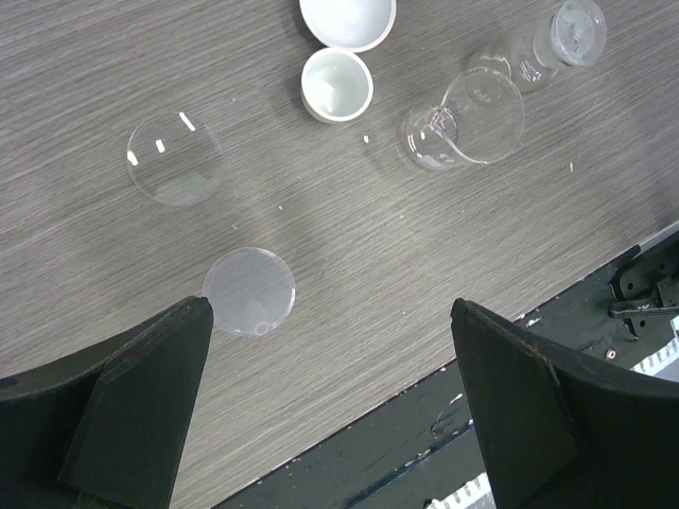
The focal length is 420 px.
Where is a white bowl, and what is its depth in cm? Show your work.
Location: (354, 25)
Edge pixels: (308, 26), (392, 26)
Size in the image = 392 - 308 = 84 px
Real size ~ 5.6 cm
Distance = focal length * real size / size in the image = 420 * 5.6 / 84 = 28.0 cm
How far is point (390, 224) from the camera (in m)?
0.32
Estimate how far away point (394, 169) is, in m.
0.31
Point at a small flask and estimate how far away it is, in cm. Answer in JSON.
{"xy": [569, 39], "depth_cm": 23.9}
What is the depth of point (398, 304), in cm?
32.5
